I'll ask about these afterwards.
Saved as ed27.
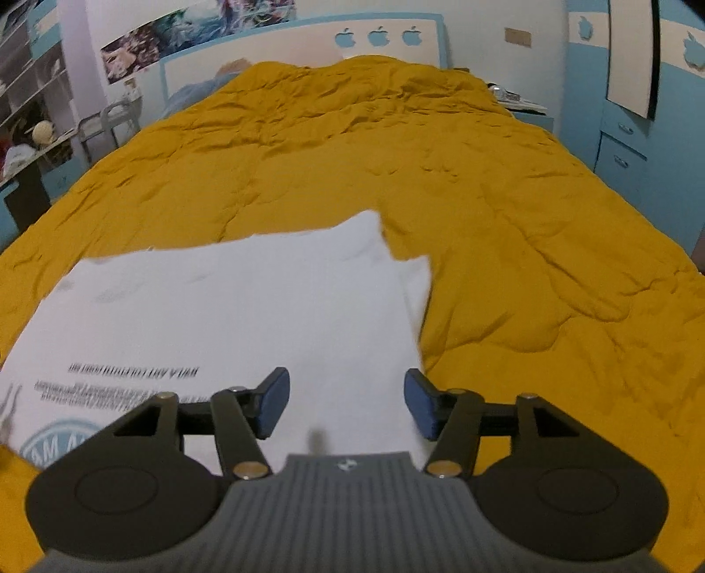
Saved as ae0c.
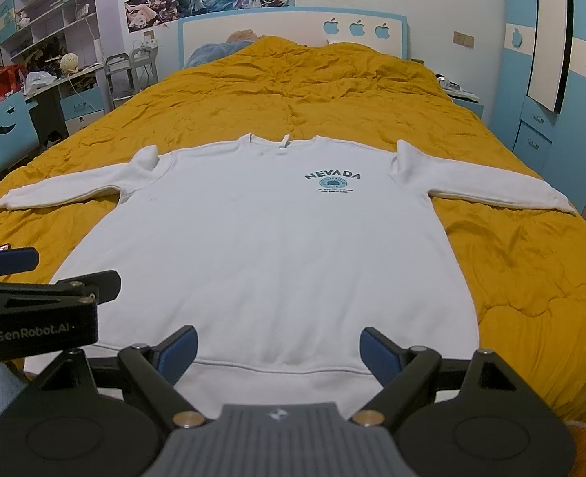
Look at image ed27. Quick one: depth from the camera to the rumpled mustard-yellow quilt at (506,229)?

I'd say 337 mm.

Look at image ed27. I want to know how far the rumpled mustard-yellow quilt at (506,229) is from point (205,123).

approx 1120 mm

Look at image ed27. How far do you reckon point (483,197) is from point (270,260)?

Best guess: 286 mm.

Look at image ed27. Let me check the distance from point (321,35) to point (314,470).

Approximately 1862 mm.

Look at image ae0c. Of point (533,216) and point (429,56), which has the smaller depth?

I'd say point (533,216).

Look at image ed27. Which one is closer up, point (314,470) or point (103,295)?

Point (314,470) is in front.

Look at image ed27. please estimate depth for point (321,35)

Its depth is about 1295 mm.

